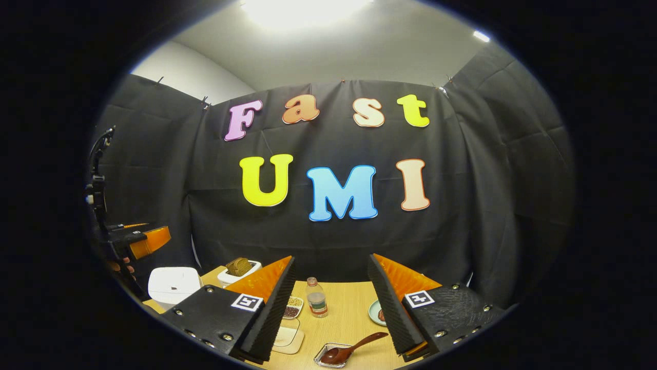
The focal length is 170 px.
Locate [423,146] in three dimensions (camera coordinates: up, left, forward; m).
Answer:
(0.262, -0.516, 0.785)

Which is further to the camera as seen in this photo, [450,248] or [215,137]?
[215,137]

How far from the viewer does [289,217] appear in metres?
0.818

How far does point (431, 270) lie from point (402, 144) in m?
0.811

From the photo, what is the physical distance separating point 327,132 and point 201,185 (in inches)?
35.40

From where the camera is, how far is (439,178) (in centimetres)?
74.8

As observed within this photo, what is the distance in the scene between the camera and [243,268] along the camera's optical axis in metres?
0.500

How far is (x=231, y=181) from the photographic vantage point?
0.854 meters

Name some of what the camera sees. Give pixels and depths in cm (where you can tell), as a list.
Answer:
- small bottle (316, 298): 39.6 cm
- overhead light (303, 10)
- white rice cooker (173, 284)

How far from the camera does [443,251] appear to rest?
686 millimetres

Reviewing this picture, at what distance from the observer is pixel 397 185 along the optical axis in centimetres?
78.0

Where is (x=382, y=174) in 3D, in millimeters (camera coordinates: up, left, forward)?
(77, -264, 797)

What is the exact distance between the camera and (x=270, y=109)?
2.976ft

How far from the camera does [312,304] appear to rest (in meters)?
0.394

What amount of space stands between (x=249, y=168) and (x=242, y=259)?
566mm

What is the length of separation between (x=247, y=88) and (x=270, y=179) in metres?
2.510
